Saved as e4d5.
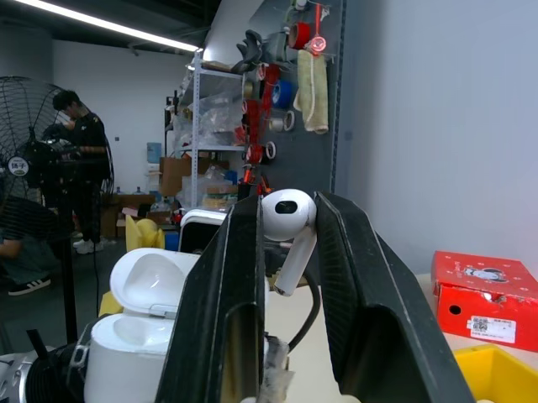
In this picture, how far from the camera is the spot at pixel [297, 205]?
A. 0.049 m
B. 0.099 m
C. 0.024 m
B
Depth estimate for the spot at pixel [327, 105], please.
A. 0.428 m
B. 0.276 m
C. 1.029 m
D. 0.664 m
C
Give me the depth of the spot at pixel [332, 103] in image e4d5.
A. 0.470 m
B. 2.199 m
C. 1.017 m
C
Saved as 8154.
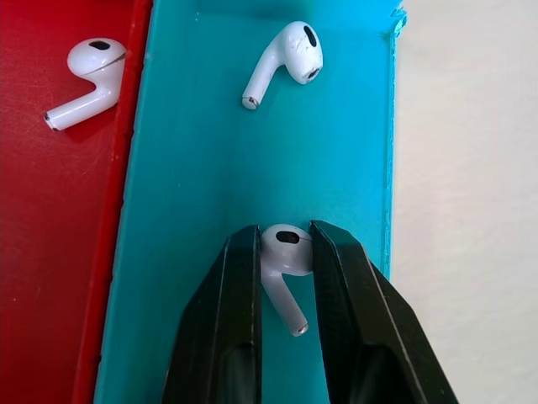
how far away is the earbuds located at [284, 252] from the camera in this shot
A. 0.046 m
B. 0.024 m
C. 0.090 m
C
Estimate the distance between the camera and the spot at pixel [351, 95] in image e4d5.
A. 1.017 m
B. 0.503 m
A
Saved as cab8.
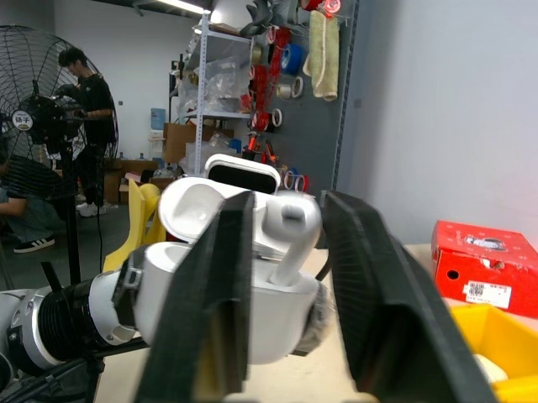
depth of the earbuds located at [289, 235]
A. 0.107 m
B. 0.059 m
A
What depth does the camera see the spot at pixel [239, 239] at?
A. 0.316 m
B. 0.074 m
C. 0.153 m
B
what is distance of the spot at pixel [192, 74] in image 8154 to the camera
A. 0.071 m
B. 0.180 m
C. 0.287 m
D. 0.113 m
D
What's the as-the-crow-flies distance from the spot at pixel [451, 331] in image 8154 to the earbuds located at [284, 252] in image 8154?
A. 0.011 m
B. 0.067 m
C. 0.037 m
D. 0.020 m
B
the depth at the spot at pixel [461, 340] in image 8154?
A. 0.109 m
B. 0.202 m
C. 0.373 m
A
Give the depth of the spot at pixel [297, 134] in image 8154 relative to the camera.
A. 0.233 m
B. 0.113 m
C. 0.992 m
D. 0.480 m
B
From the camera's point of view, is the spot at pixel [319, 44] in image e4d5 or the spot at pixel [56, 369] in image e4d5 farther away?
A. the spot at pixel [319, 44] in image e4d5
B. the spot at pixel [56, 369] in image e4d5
A
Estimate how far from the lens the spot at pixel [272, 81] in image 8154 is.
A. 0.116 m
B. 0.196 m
A
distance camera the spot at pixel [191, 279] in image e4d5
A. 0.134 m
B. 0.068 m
B
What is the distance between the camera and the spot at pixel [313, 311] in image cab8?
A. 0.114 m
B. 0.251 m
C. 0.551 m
A
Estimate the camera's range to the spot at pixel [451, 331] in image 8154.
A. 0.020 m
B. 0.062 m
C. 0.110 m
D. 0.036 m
C
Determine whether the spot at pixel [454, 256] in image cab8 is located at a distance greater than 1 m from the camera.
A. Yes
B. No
B
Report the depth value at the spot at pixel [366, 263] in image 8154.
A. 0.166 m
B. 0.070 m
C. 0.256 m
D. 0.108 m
B
